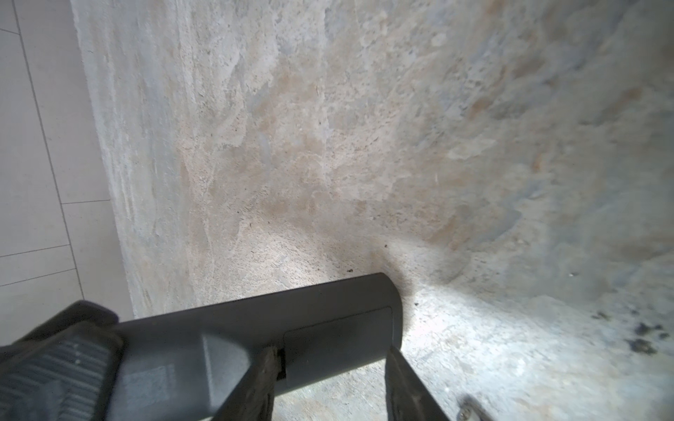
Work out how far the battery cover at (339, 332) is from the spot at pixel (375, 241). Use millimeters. 49 millimetres.
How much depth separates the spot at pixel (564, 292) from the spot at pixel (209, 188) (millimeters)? 120 millimetres.
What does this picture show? A long black object that looks like a remote control lies on a mottled, stone-like surface, with two dark gripper tips near it and pale tiles beyond the edge.
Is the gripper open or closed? It is open.
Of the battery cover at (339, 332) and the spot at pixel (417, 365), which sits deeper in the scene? The spot at pixel (417, 365).
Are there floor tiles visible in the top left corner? Yes, pale tiles.
